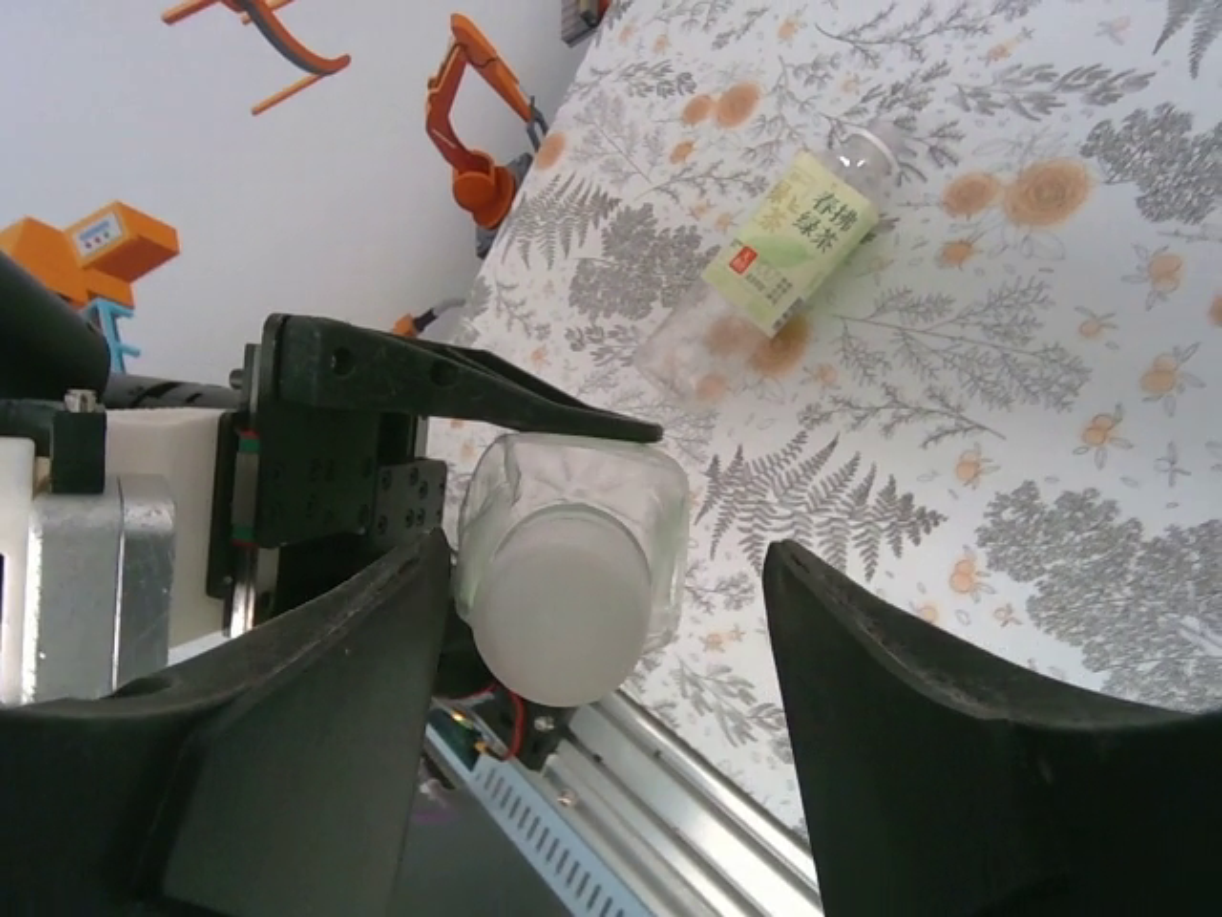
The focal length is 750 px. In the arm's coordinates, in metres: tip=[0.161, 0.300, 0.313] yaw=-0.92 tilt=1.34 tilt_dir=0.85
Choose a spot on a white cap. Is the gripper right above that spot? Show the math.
White cap: at (558, 619)
Where the gripper would land: (605, 552)
Error right in the image ≈ 0.001 m
Error up in the image ≈ -0.016 m
Image right, in the arm's axes = (cos(yaw), sin(yaw)) = (cos(-0.92), sin(-0.92)) = (0.606, -0.796)
Image up, in the arm's axes = (-sin(yaw), cos(yaw)) = (0.796, 0.606)
Move = error right · image right + error up · image up = 0.001 · (0.606, -0.796) + (-0.016) · (0.796, 0.606) = (-0.012, -0.010) m
Target = tip + move = (0.161, 0.300) + (-0.012, -0.010) = (0.149, 0.290) m
Distance to move = √((-0.012)² + (-0.010)²) = 0.016 m
Lined up (within 0.02 m)? 0.016 < 0.02, so yes
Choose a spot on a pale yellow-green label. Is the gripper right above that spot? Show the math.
Pale yellow-green label: at (812, 218)
Where the gripper would land: (605, 552)
Error right in the image ≈ -0.045 m, after correcting for the viewing angle (in raw pixels, the point is right of the landing spot)
Error up in the image ≈ 0.269 m
Image right, in the arm's axes = (cos(yaw), sin(yaw)) = (cos(-0.92), sin(-0.92)) = (0.606, -0.796)
Image up, in the arm's axes = (-sin(yaw), cos(yaw)) = (0.796, 0.606)
Move = error right · image right + error up · image up = -0.045 · (0.606, -0.796) + 0.269 · (0.796, 0.606) = (0.187, 0.199) m
Target = tip + move = (0.161, 0.300) + (0.187, 0.199) = (0.348, 0.499) m
Distance to move = √(0.187² + 0.199²) = 0.273 m
Lined up (within 0.02 m)? 0.273 ≥ 0.02, so no
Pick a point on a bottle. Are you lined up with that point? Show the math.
Bottle: at (766, 276)
Where the gripper would land: (605, 552)
Error right in the image ≈ -0.078 m, after correcting for the viewing angle (in raw pixels, the point is right of the landing spot)
Error up in the image ≈ 0.241 m
Image right, in the arm's axes = (cos(yaw), sin(yaw)) = (cos(-0.92), sin(-0.92)) = (0.606, -0.796)
Image up, in the arm's axes = (-sin(yaw), cos(yaw)) = (0.796, 0.606)
Move = error right · image right + error up · image up = -0.078 · (0.606, -0.796) + 0.241 · (0.796, 0.606) = (0.145, 0.208) m
Target = tip + move = (0.161, 0.300) + (0.145, 0.208) = (0.306, 0.508) m
Distance to move = √(0.145² + 0.208²) = 0.254 m
Lined up (within 0.02 m)? 0.254 ≥ 0.02, so no
